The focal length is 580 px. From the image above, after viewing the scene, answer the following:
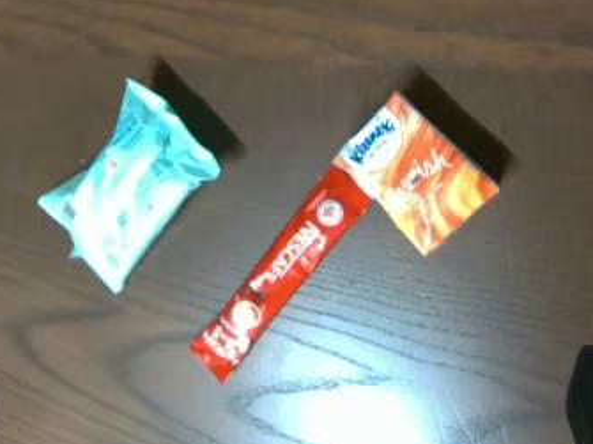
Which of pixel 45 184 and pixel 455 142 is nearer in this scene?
pixel 455 142

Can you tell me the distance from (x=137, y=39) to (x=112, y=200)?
0.111 metres

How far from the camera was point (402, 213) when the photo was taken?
11.92 inches

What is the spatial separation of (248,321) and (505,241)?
15.8 cm

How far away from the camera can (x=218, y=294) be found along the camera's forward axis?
1.245 ft

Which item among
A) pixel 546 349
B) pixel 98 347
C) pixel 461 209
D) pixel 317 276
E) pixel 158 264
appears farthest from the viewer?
pixel 98 347

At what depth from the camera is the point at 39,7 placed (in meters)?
0.401

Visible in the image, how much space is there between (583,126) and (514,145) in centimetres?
3.4

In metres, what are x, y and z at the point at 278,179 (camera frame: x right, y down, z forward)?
(-0.011, -0.027, 0.356)

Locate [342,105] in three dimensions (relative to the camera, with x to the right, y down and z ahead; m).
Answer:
(0.027, -0.069, 0.338)

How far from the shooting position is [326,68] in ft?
1.109

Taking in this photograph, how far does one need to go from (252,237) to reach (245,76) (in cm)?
10.2

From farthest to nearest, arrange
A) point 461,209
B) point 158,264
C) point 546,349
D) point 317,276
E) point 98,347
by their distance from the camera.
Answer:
point 98,347 → point 158,264 → point 317,276 → point 546,349 → point 461,209

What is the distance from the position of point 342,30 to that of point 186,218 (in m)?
0.156

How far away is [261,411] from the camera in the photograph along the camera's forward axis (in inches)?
14.95

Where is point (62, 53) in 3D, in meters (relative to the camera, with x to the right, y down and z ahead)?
(-0.168, -0.121, 0.398)

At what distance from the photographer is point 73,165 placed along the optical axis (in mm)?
406

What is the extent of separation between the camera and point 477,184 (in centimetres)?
29.0

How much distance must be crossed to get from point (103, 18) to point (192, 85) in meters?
0.085

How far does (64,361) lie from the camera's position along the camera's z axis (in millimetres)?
429

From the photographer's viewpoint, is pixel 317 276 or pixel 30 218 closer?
pixel 317 276

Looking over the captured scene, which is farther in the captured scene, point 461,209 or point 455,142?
point 455,142

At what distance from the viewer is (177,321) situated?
0.392 m
